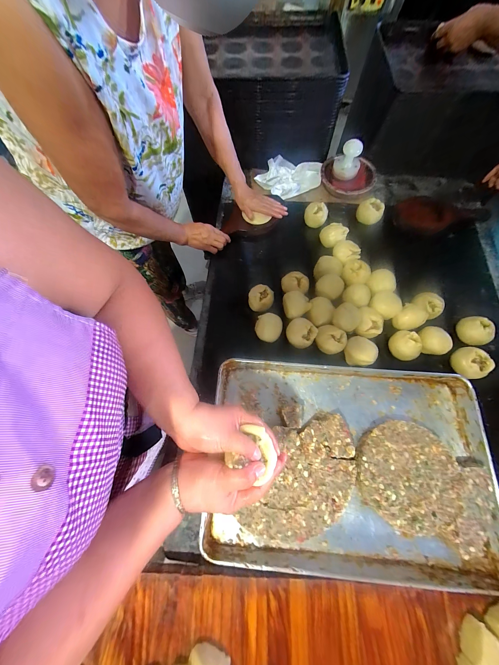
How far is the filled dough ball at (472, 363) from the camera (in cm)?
57.3
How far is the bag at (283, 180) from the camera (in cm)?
81.8
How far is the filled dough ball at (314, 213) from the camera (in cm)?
72.6
